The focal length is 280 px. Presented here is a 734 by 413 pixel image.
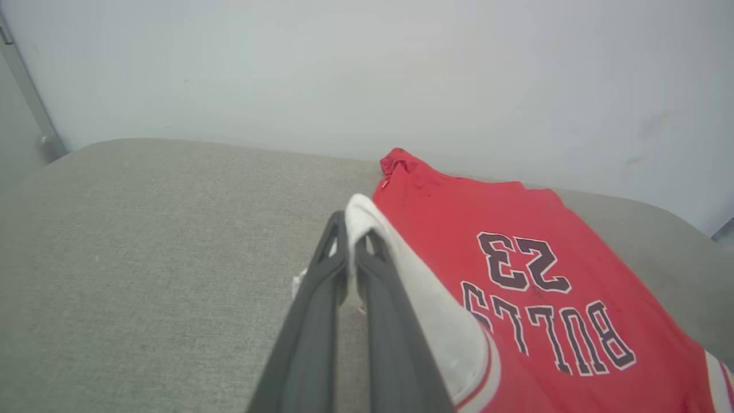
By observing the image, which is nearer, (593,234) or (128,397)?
(128,397)

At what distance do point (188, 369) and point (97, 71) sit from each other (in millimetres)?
683

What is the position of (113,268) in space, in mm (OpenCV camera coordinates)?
(-223, 63, 240)

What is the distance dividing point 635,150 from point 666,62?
0.20m

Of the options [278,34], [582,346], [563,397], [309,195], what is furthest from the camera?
[278,34]

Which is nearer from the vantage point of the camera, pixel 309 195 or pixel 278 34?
pixel 309 195

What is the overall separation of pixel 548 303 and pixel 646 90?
2.069ft

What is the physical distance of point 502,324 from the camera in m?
0.25

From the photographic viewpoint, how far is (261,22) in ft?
1.67

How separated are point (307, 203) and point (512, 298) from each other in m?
0.25

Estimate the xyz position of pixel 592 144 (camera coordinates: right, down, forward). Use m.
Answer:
(0.538, -0.126, 0.654)

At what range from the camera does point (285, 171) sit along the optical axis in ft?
1.36

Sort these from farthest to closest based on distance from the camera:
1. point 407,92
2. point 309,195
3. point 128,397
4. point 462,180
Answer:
point 407,92 > point 462,180 > point 309,195 > point 128,397

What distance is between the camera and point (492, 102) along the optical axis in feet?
1.96

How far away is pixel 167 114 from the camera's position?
60.9cm

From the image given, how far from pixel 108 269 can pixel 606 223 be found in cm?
62.1

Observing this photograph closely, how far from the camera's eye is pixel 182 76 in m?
0.56

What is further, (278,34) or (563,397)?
(278,34)

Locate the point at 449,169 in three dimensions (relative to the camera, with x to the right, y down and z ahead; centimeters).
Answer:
(20.3, -6.8, 68.6)

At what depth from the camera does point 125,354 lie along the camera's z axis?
18.9 centimetres

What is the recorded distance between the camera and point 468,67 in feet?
1.82

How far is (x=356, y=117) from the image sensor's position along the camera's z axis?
612 millimetres

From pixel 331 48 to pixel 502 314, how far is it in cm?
51.7
